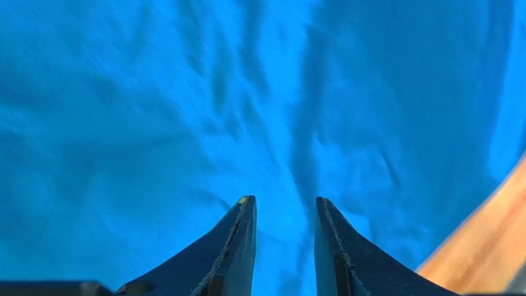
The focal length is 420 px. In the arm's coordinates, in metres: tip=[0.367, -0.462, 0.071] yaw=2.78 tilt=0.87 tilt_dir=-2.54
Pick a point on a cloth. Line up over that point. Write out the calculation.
Cloth: pixel (135, 69)
Where the gripper would land: (217, 174)
Error right in the image ~ -0.035 m
Error up in the image ~ 0.047 m
Image right, in the arm's axes = (cos(yaw), sin(yaw)) = (cos(2.78), sin(2.78)) = (-0.935, 0.354)
Image up, in the arm's axes = (-sin(yaw), cos(yaw)) = (-0.354, -0.935)
Move = error right * image right + error up * image up = -0.035 * (-0.935, 0.354) + 0.047 * (-0.354, -0.935) = (0.016, -0.056) m
New position = tip + move = (0.367, -0.462) + (0.016, -0.056) = (0.383, -0.518) m
Distance to move = sqrt(0.016**2 + (-0.056)**2) = 0.058 m
Lined up before the move (within 0.02 m)? 0.058 >= 0.02, so no
